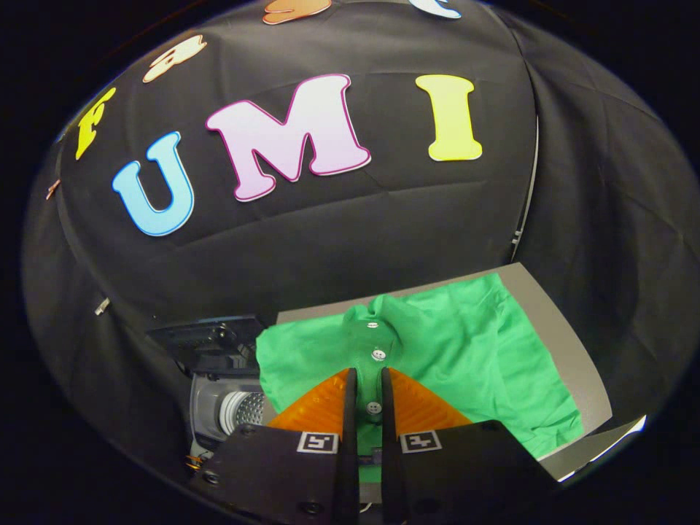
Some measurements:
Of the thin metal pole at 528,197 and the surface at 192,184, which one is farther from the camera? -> Of the two, the surface at 192,184 and the thin metal pole at 528,197, the farther is the thin metal pole at 528,197.
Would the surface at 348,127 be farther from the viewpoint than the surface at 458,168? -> no
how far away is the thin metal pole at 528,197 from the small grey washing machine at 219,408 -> The vector from the small grey washing machine at 219,408 to the thin metal pole at 528,197 has a length of 122.4 cm.
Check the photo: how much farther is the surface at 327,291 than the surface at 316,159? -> The surface at 327,291 is farther from the camera than the surface at 316,159 by 25.5 cm.
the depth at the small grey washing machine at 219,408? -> In camera coordinates, the small grey washing machine at 219,408 has a depth of 48.3 cm.
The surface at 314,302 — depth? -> The z-distance from the camera to the surface at 314,302 is 80.8 cm.
